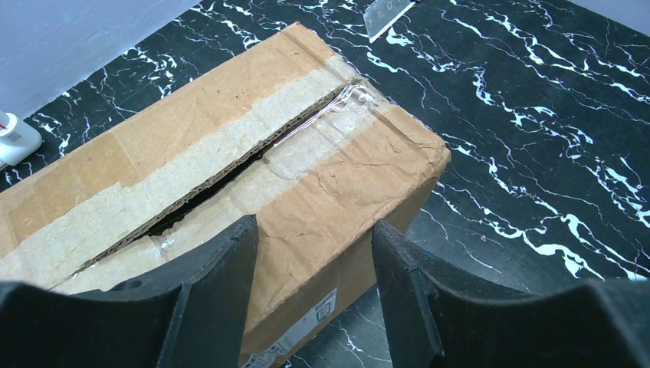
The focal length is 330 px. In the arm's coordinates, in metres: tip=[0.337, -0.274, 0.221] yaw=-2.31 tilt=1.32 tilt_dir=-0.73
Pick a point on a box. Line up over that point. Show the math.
Box: pixel (344, 170)
Going straight down, the gripper lands at: (313, 226)
Offset right in the picture: about 0.015 m
Offset up in the picture: about 0.026 m
Picture right, in the arm's axes = (cos(yaw), sin(yaw)) = (cos(-2.31), sin(-2.31)) = (-0.674, -0.739)
Picture up, in the arm's axes = (-sin(yaw), cos(yaw)) = (0.739, -0.674)
Move = offset right * picture right + offset up * picture up = 0.015 * (-0.674, -0.739) + 0.026 * (0.739, -0.674) = (0.009, -0.029) m
Goal = tip + move = (0.337, -0.274) + (0.009, -0.029) = (0.346, -0.303) m
Length of the move = sqrt(0.009^2 + (-0.029)^2) = 0.030 m
Lined up before moving (within 0.02 m)? 0.030 >= 0.02, so no
